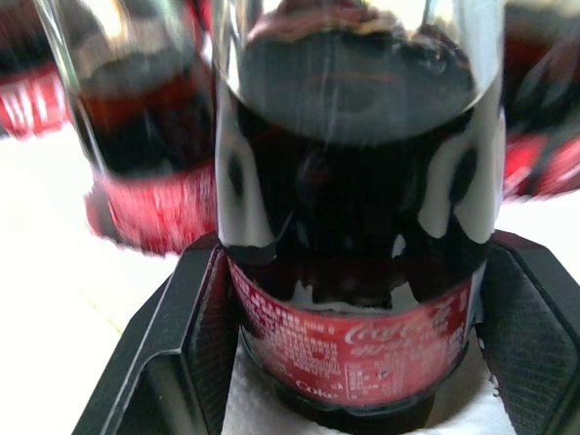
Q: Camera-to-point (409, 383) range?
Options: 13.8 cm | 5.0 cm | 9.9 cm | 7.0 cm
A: 7.0 cm
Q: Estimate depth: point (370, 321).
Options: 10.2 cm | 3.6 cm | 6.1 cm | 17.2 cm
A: 6.1 cm
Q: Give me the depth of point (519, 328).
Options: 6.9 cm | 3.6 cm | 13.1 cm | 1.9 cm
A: 6.9 cm
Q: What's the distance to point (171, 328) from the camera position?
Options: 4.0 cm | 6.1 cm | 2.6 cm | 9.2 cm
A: 6.1 cm
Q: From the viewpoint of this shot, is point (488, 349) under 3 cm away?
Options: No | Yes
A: No
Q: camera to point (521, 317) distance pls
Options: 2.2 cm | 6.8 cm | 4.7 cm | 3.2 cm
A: 6.8 cm
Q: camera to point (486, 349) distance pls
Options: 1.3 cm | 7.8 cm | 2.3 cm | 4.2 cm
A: 7.8 cm
